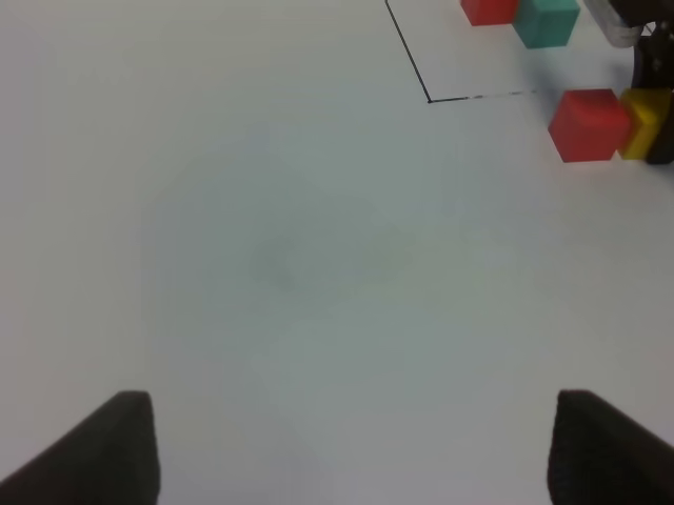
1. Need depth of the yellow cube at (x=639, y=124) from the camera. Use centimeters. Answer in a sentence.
Along the camera's viewing axis, the yellow cube at (x=639, y=124) is 47.7 centimeters out.
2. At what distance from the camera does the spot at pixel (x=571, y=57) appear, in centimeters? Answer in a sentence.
In camera coordinates, the spot at pixel (x=571, y=57) has a depth of 57.8 centimeters.
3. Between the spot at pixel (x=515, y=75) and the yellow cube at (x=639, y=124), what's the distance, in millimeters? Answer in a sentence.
Measured point to point, the spot at pixel (x=515, y=75) and the yellow cube at (x=639, y=124) are 124 millimeters apart.
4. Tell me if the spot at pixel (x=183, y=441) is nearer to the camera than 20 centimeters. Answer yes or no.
No.
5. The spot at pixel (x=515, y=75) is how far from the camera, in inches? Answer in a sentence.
The camera sees the spot at pixel (x=515, y=75) at a depth of 22.1 inches.
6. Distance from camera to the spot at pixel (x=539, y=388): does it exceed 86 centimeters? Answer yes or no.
No.
